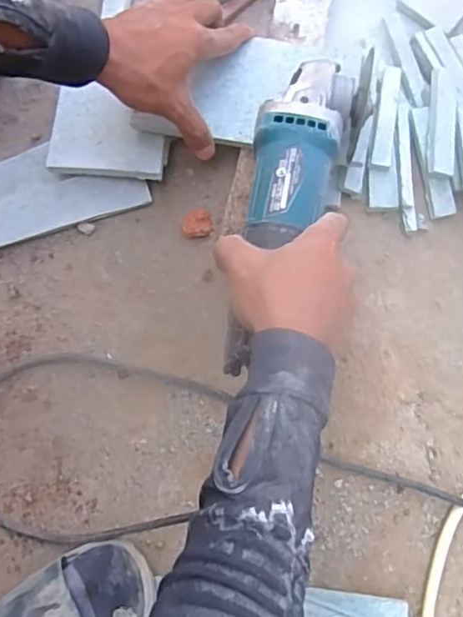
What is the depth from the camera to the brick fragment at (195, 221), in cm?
52.2
